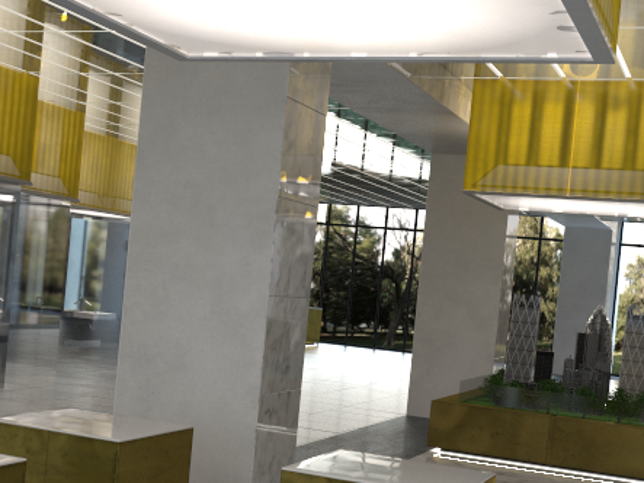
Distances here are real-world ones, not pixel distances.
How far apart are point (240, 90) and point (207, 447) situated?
3666 mm

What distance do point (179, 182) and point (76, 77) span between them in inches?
411

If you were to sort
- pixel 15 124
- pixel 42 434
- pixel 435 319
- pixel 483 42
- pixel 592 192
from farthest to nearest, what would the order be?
1. pixel 435 319
2. pixel 15 124
3. pixel 592 192
4. pixel 42 434
5. pixel 483 42

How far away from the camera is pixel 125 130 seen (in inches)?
1218

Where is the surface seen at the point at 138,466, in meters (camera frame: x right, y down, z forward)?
(-1.50, 1.84, 10.03)

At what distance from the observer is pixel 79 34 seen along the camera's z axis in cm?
1830

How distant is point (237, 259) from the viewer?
501 inches

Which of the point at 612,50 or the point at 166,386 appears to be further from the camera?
the point at 166,386

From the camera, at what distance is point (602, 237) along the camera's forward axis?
156ft

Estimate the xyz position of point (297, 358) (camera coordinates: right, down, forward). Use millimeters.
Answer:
(-291, 1272, 13657)

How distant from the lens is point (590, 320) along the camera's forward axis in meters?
24.0

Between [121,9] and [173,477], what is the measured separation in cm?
459

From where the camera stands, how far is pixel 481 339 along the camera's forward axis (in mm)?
25852

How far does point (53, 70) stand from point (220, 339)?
10782 mm

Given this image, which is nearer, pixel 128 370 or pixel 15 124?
pixel 128 370

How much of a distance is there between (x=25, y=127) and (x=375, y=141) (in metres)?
9.74

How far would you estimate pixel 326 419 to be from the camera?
23532 millimetres

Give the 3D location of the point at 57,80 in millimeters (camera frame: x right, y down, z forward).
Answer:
(-4979, -3066, 23196)

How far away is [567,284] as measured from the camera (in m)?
47.6

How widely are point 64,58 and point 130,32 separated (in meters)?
12.6

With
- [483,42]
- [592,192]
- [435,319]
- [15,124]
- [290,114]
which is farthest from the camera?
[435,319]

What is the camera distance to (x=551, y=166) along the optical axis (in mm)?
19783
